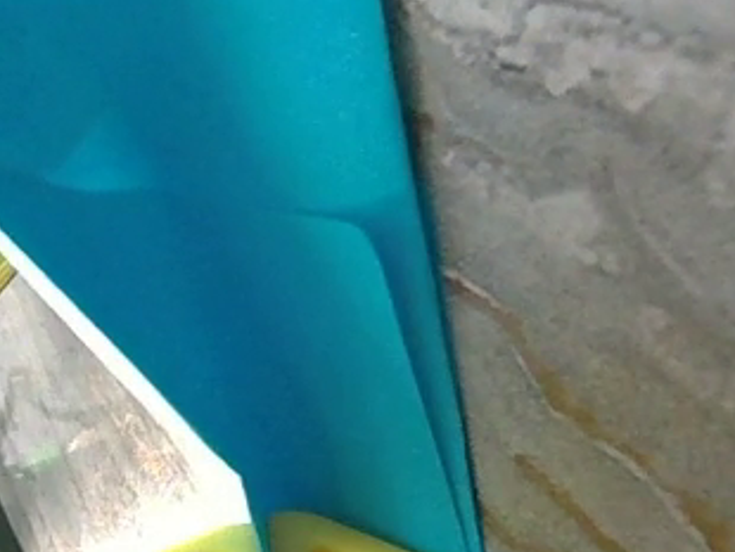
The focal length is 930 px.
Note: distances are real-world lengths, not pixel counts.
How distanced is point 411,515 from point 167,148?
39mm

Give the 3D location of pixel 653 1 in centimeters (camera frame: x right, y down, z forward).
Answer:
(1.5, -1.5, 5.0)

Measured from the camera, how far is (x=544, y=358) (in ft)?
0.217

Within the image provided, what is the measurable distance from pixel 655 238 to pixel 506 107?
13mm

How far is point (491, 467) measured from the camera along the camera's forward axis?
7.5 centimetres

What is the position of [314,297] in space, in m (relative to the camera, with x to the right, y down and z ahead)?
(-0.005, 0.002, 0.079)

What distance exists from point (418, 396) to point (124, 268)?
3.1cm

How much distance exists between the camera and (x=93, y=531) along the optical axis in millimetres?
235

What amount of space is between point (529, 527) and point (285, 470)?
2.6 cm

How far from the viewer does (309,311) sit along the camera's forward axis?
8.0 cm

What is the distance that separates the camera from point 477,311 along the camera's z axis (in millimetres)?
71

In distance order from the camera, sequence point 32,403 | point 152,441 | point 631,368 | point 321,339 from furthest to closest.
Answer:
point 32,403 > point 152,441 > point 321,339 > point 631,368

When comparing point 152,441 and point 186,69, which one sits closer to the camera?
point 186,69

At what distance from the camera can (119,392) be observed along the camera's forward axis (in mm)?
171

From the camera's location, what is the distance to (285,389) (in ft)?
0.280

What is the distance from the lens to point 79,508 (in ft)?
0.798

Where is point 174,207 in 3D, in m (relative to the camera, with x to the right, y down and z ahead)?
(-0.018, -0.006, 0.084)

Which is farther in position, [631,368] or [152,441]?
[152,441]

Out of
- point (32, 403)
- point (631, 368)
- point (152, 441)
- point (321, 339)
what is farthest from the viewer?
point (32, 403)

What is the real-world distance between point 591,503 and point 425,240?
2.2 cm

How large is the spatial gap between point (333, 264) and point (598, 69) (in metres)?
0.029

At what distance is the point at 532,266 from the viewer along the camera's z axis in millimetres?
64
